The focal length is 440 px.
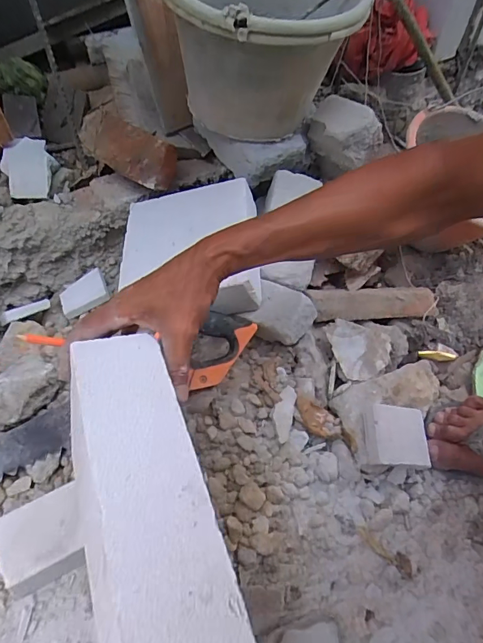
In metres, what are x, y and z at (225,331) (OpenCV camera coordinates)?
(-0.021, 0.012, 0.601)

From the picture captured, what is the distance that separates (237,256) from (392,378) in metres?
0.338

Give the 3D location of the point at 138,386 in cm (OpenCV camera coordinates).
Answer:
(-8.5, 5.3, 37.1)

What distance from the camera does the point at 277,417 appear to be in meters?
0.589

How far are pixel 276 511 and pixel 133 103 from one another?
0.707m

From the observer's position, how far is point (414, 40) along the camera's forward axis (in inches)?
32.24

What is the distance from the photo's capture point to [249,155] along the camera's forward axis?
696 millimetres

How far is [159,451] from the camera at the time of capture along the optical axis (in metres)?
0.339

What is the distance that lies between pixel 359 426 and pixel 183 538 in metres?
0.349

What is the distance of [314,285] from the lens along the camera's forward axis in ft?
2.468

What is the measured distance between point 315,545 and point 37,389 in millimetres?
405

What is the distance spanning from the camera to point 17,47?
0.795m

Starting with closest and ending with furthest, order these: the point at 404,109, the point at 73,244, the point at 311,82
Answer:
the point at 311,82
the point at 73,244
the point at 404,109

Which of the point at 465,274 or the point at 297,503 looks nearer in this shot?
the point at 297,503

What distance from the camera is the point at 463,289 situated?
2.463 feet

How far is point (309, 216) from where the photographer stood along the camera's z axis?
16.12 inches

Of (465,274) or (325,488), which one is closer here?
(325,488)

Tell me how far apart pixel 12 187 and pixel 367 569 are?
0.741m

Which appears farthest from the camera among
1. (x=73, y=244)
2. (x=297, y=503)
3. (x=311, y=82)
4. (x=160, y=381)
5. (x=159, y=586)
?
(x=73, y=244)

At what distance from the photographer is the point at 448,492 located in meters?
0.575

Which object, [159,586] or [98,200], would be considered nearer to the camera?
[159,586]

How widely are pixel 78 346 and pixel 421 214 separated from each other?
333 mm

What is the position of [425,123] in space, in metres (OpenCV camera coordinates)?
(0.309, -0.334, 0.717)
